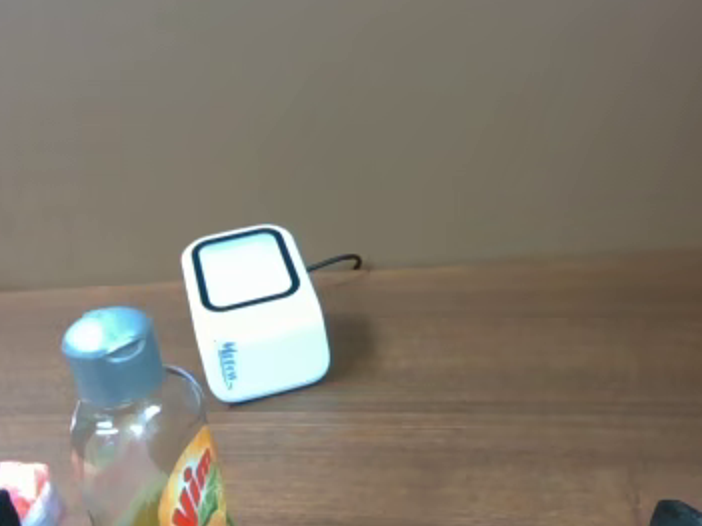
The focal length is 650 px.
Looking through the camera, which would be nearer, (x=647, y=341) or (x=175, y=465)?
(x=175, y=465)

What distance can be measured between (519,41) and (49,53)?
42.2 centimetres

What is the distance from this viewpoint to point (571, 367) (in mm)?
449

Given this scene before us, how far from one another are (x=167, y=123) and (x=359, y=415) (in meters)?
0.35

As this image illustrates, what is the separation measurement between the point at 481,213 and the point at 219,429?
317 mm

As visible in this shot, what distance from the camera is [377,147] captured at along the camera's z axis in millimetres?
597

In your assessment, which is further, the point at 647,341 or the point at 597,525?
the point at 647,341

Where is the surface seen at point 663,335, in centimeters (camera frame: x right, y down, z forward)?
(22.6, 5.2, 47.2)

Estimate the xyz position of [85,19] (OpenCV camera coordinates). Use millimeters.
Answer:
(-239, -219, 582)

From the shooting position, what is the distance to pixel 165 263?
680 mm

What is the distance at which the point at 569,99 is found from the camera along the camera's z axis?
1.829 feet

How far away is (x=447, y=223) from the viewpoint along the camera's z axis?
62.0 centimetres

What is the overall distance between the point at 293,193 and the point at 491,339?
0.796ft

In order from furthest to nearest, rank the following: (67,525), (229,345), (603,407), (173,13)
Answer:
1. (173,13)
2. (229,345)
3. (603,407)
4. (67,525)

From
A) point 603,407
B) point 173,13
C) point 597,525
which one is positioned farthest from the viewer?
point 173,13

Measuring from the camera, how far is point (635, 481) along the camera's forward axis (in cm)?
34.6

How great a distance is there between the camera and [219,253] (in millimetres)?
501

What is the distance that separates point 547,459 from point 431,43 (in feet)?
1.15

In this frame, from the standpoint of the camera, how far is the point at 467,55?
1.814 feet

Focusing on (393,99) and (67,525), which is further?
(393,99)

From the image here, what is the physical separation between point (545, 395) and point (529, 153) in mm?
243

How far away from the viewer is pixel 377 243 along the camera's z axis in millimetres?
637

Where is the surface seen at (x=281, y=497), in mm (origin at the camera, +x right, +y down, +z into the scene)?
(-40, 134, 365)
